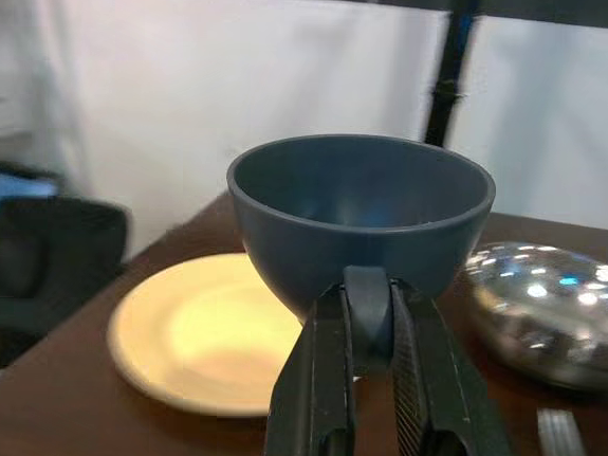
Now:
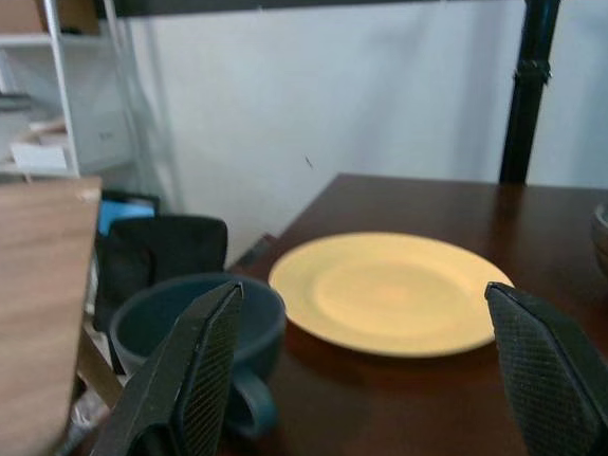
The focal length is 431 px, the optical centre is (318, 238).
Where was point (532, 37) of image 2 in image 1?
[449, 55]
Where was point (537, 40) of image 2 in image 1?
[453, 59]
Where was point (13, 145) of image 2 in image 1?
out of view
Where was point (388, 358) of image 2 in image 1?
[228, 414]
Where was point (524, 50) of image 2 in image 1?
[443, 66]
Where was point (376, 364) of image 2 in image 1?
[212, 423]
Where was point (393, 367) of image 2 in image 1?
[229, 427]
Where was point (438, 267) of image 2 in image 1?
hidden
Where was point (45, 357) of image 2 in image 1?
out of view
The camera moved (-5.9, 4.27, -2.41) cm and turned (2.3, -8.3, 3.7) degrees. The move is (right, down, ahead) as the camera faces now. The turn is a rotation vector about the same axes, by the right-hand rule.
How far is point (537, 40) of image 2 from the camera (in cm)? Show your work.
In image 1: (453, 59)
Lens distortion: small
With the camera's turn undone = (453, 59) rotated by (-2.3, 8.3, -3.7) degrees = (510, 59)
Parallax in x = 510 − 537 = -27 px
Pixels from centre = 510 − 318 = 192 px
Depth = (focal length × move right − pixels from centre × move ahead) / parallax = (431 × (-5.9) − 192 × (-2.41)) / (-27) = (-2542.9 − (-462.72)) / (-27) = -2080.18 / (-27) = 77.0 cm
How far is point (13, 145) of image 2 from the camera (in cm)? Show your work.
In image 1: out of view, so can't triangulate
Estimated depth ≈ 126.5 cm
